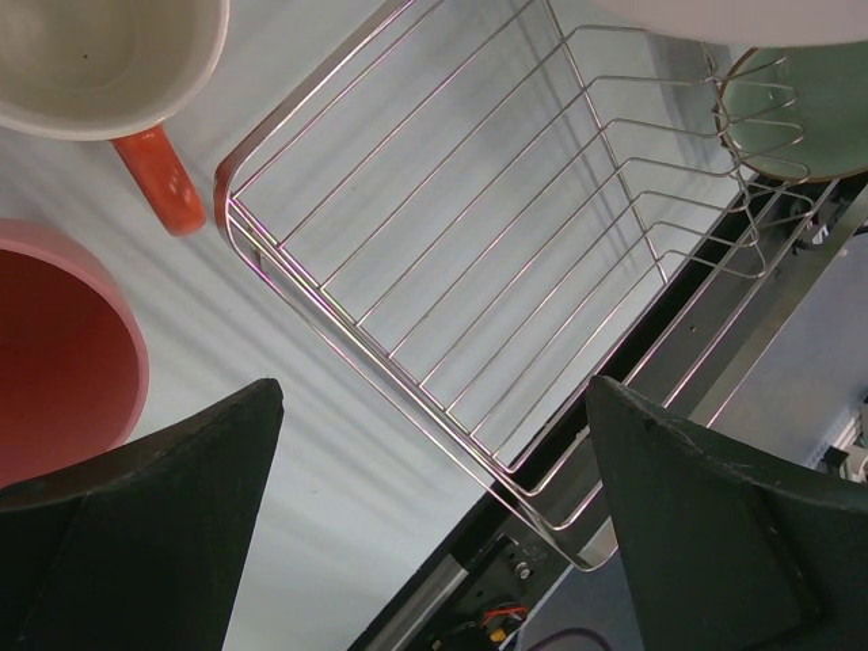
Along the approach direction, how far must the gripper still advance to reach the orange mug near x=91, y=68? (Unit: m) 0.128 metres along the approach axis.
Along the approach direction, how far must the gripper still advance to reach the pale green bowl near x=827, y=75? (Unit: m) 0.260 metres along the approach axis.
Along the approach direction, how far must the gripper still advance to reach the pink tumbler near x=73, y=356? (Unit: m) 0.046 metres along the approach axis.
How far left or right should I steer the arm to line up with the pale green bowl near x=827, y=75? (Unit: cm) My estimate is 25.4 centimetres to the right.
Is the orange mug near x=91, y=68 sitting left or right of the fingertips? Should be left.
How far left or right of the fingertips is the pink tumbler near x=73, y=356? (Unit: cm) 14.6 centimetres to the left.
